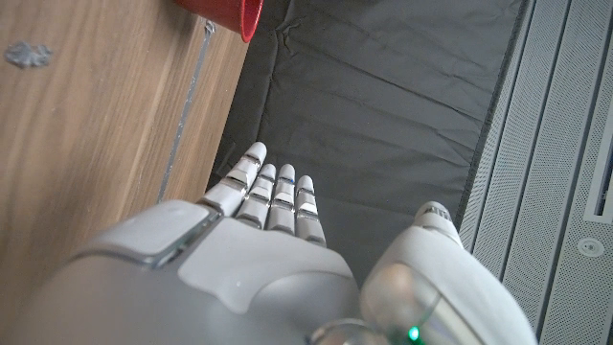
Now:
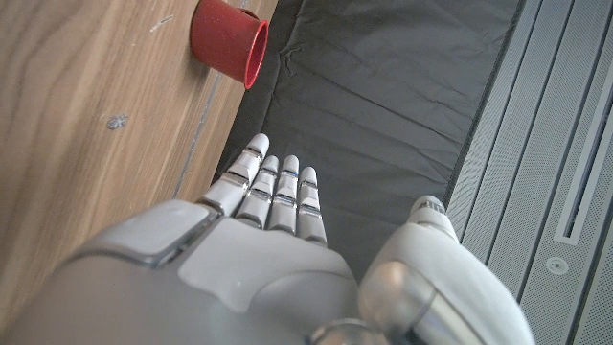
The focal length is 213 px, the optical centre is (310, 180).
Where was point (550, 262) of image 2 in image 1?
[582, 243]
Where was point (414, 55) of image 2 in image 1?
[425, 25]
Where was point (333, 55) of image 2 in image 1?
[337, 29]
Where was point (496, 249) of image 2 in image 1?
[519, 232]
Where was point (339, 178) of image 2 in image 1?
[351, 168]
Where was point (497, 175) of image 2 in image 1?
[513, 156]
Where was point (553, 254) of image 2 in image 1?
[584, 235]
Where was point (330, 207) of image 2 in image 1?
[340, 200]
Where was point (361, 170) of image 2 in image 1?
[375, 157]
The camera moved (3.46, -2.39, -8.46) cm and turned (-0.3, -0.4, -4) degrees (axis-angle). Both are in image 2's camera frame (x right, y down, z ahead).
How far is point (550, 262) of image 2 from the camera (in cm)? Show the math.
Match in image 1: (582, 243)
Lens distortion: small, but non-square pixels can throw off triangulation
Depth by eye ~ 100.6 cm
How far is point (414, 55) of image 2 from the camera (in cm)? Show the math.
Match in image 1: (425, 25)
Lens distortion: small, but non-square pixels can throw off triangulation
Depth by eye ~ 77.8 cm
